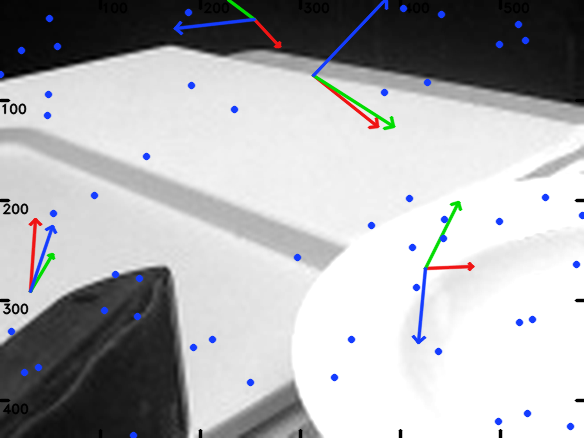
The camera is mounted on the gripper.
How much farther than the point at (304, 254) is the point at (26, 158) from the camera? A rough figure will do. The camera's distance to the point at (26, 158) is greater than its distance to the point at (304, 254) by 180 mm.
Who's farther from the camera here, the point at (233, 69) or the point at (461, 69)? Ranking the point at (233, 69) and the point at (461, 69) by depth, the farther comes out as the point at (461, 69).
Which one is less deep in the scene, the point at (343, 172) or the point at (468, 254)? From the camera's viewpoint, the closer of the point at (343, 172) and the point at (468, 254) is the point at (468, 254).
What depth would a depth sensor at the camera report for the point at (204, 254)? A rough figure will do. The estimated depth of the point at (204, 254) from the camera is 352 mm.
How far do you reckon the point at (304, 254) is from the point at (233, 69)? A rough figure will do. The Euclidean distance from the point at (304, 254) to the point at (233, 69) measures 401 mm.
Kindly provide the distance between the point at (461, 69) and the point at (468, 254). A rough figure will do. The point at (461, 69) and the point at (468, 254) sit about 1413 mm from each other.
